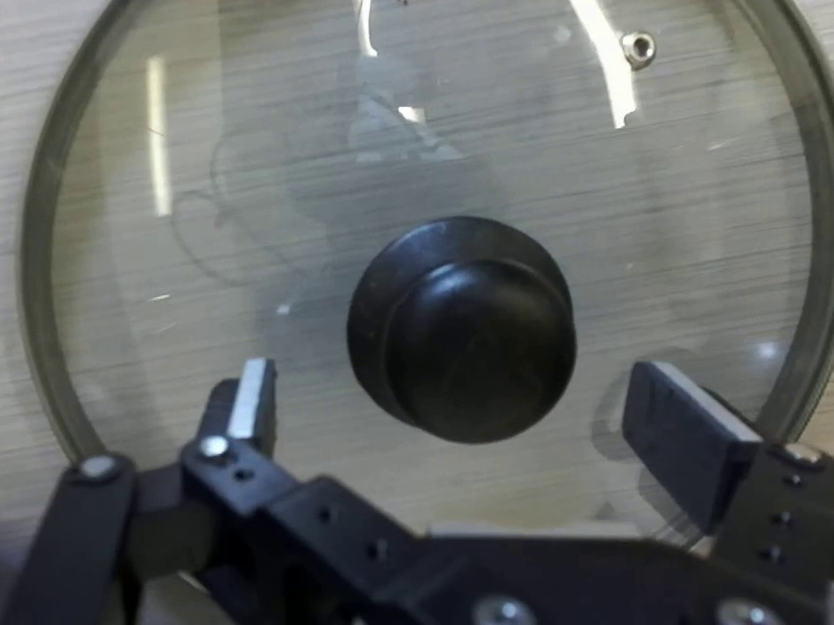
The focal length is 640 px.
If the gripper were directly over the lid but should be over the black knob, which way should it shift to correct the error, right or left?
Right.
If a spotlight crossed the photo starting at the left edge, would it light the lid before or after lighting the centre?
Before.
